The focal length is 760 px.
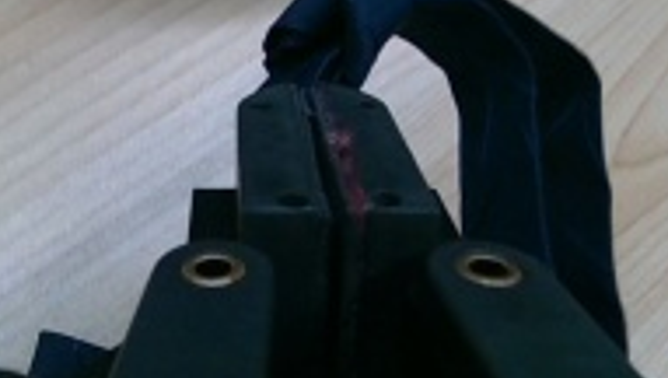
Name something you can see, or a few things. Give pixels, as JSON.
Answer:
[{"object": "dark blue strap", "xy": [526, 106]}]

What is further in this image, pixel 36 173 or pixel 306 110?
pixel 36 173

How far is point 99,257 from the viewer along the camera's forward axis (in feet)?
0.514

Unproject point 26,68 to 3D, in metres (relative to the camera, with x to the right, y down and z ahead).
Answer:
(-0.074, -0.029, 0.173)

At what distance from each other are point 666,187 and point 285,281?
0.448ft

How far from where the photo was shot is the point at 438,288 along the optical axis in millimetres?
73

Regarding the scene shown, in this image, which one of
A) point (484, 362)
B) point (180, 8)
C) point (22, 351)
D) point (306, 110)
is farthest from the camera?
point (180, 8)

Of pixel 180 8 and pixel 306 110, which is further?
pixel 180 8

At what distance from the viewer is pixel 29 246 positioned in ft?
0.508

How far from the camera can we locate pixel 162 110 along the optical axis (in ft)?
0.573

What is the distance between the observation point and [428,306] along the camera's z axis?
7.5 cm

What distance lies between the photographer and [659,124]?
19.8 cm

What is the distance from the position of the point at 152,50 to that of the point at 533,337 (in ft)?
0.451

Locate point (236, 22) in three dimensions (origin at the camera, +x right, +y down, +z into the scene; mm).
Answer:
(-25, -42, 189)

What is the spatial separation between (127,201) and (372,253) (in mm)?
95

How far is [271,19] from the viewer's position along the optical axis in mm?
192

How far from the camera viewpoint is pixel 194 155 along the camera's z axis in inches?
6.73

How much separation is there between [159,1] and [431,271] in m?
0.137
